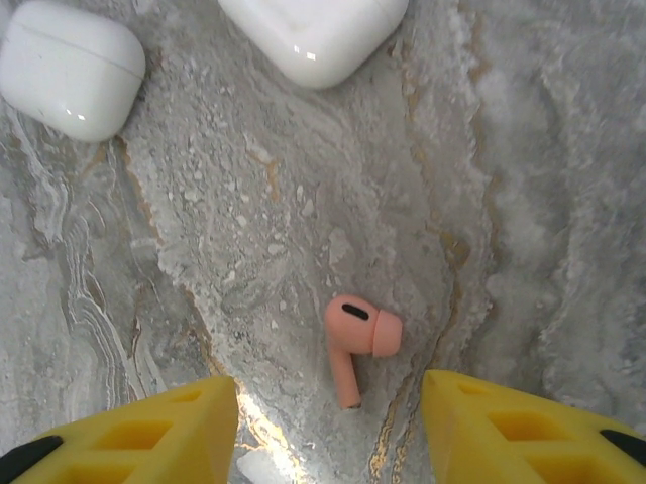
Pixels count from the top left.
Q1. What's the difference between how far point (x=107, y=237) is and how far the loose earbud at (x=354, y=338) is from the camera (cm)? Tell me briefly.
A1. Just about 5 cm.

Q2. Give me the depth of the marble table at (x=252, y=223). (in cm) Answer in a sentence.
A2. I'd estimate 13 cm.

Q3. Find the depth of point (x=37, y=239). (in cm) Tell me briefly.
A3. Depth: 16 cm.

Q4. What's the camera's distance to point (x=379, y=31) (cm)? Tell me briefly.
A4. Looks like 11 cm.

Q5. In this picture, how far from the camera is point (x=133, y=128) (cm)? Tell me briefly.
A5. Around 15 cm.

